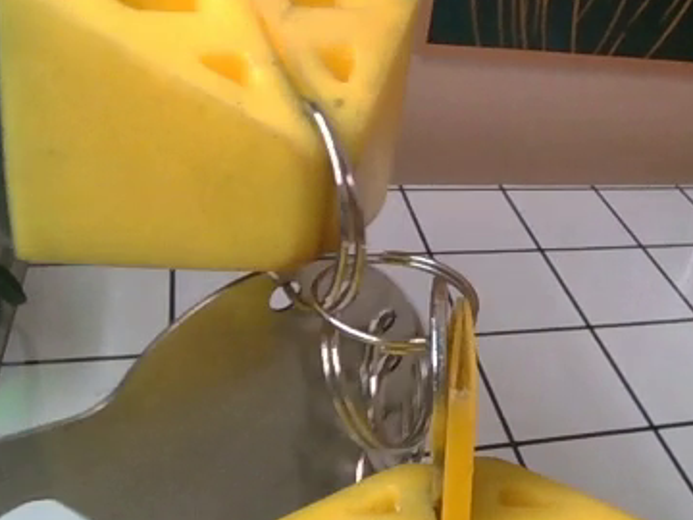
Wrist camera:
Query: which one closer to camera, pixel x=385, y=4 or pixel x=599, y=380?
Result: pixel x=385, y=4
Query: Q: distance between pixel x=505, y=78 and pixel x=110, y=312 in mm? Digits only.
Result: 433
Query: How much distance separates the camera from pixel x=505, y=78 in mm? Digits only.
Result: 737
